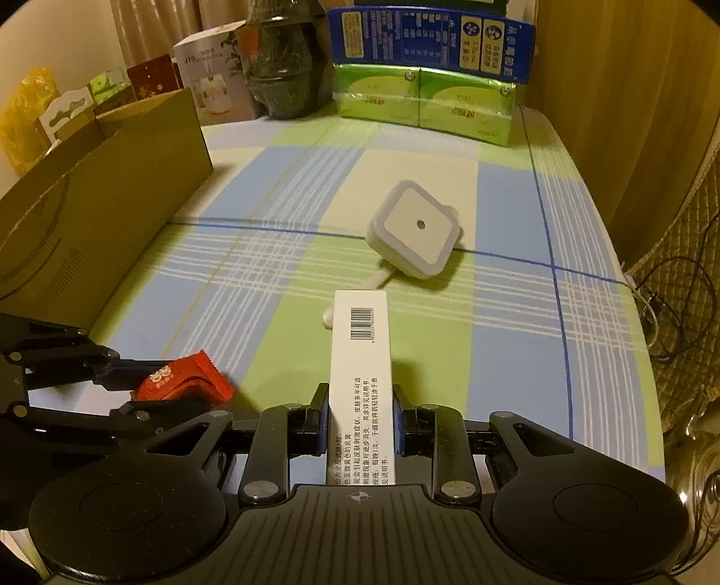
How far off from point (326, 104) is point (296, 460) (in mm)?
568

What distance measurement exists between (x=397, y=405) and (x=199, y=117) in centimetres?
63.8

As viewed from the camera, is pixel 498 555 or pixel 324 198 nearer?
pixel 498 555

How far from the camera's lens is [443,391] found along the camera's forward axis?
0.678ft

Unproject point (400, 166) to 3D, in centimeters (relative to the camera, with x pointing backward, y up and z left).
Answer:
(-37.1, 17.2, -4.9)

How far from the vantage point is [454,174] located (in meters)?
0.357

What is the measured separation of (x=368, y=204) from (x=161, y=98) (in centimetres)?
30.1

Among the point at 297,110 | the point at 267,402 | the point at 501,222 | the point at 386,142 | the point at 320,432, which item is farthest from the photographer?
the point at 297,110

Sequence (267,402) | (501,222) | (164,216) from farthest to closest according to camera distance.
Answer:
(164,216), (501,222), (267,402)

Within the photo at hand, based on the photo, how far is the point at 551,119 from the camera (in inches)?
20.20

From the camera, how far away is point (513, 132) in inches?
17.01

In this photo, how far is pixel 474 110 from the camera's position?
1.224 ft

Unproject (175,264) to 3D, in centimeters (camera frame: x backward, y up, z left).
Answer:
(-29.7, 4.7, 18.2)

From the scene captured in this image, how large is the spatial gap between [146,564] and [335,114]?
0.585 m

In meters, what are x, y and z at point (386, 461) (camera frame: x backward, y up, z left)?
(-0.106, -0.051, -0.009)

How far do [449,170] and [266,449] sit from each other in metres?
0.374

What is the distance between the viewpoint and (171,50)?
389 mm

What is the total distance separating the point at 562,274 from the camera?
0.856 ft

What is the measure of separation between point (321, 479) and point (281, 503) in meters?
0.134

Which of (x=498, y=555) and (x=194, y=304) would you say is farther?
(x=194, y=304)

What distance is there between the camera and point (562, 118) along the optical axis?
50.2 cm

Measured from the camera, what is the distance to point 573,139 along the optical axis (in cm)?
53.0

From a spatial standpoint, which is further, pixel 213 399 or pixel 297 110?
pixel 297 110
